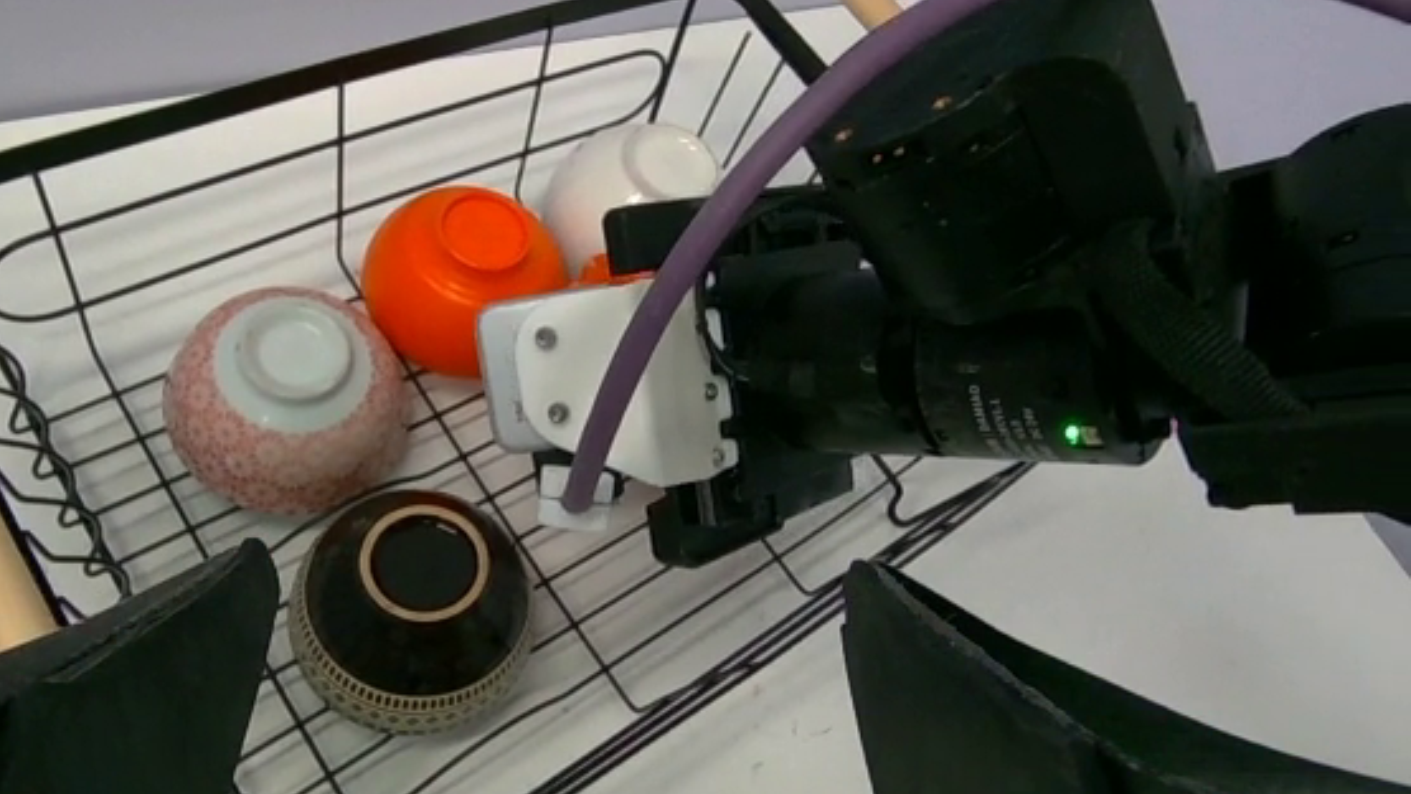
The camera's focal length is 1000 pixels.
Q1. To grasp the pale pinkish bowl at pixel (285,399), what opening width is needed? Measure in cm. Digits only.
A1. 10.9

Q2. Guess how far the rack is from the lens. Measure in cm. Digits only.
A2. 49.6

Q3. How far into the scene is the white bowl at pixel (630,166), counting from the camera? Measure in cm. Digits only.
A3. 53.8

Q4. Depth reading at the pale pinkish bowl at pixel (285,399)? Measure in cm. Digits only.
A4. 43.9

